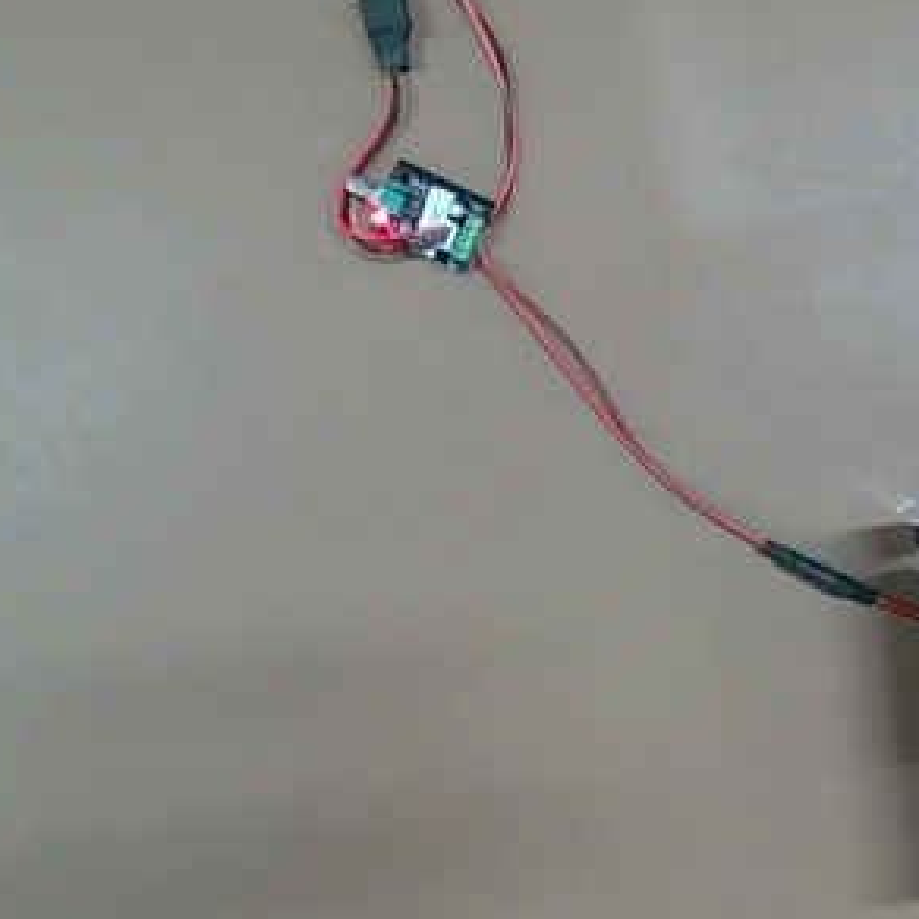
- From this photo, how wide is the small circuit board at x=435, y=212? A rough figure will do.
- A gripper closing on the small circuit board at x=435, y=212 needs an opening of about 3 centimeters.
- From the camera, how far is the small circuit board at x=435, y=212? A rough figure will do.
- The range from the camera to the small circuit board at x=435, y=212 is 55 centimeters.
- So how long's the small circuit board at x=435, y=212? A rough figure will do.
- Tip to tip, the small circuit board at x=435, y=212 measures about 5 centimeters.
